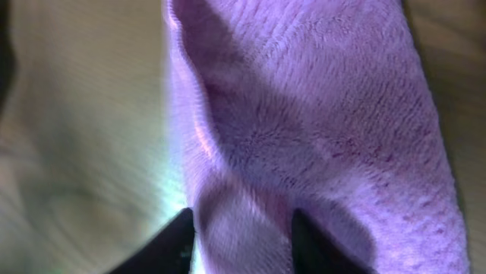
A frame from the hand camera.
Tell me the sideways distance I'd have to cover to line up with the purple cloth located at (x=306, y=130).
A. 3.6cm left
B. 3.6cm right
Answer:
B
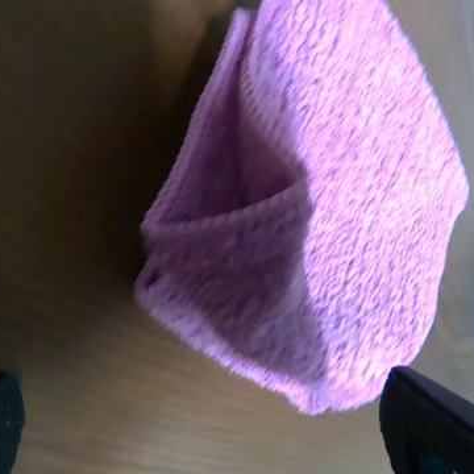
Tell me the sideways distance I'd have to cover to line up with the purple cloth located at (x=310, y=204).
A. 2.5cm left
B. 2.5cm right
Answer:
B
